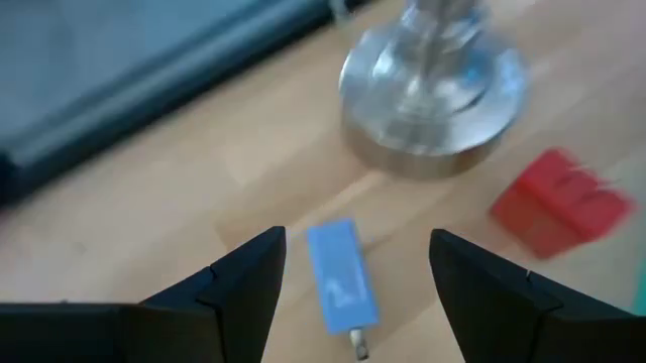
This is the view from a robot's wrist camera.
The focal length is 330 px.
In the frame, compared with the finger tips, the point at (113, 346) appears lower.
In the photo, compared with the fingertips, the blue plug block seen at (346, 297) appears lower.
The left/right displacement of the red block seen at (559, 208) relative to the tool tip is 0.10 m right.
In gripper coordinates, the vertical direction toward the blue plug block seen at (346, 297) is down.
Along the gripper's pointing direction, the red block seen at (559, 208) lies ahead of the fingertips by 0.05 m.
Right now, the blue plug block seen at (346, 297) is 0.06 m from the gripper tips.
